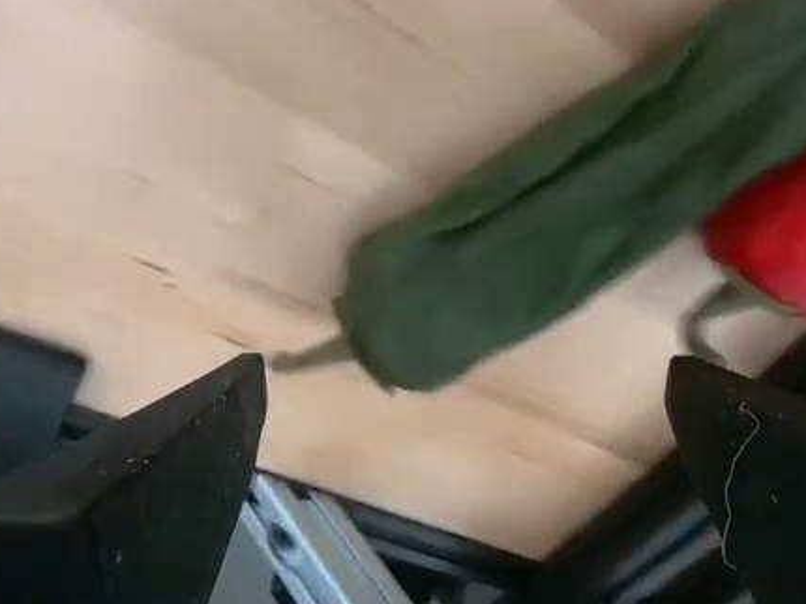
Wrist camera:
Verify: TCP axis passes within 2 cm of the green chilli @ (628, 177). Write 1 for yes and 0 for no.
0
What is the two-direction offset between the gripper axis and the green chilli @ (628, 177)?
Move 2.8 cm right and 3.4 cm up.
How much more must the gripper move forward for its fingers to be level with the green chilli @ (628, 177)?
1.4 cm along the approach axis.
